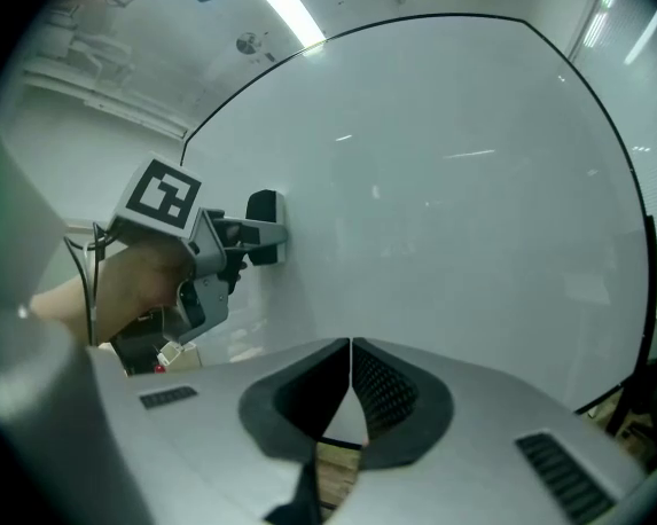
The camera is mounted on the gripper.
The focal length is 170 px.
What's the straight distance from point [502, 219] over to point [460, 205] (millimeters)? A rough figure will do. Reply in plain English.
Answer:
Measured in 3D, the distance from point [502, 219] to point [460, 205] is 54 millimeters.
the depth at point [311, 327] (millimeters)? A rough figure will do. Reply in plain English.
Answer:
The distance from the camera to point [311, 327] is 243 millimeters.
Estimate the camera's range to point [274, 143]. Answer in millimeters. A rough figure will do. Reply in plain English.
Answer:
The camera sees point [274, 143] at a depth of 274 millimeters.
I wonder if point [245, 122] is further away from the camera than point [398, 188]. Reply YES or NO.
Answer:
YES
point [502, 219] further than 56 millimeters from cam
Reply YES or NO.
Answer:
YES
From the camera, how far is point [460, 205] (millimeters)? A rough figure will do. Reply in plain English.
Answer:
The z-distance from the camera to point [460, 205] is 159 millimeters.
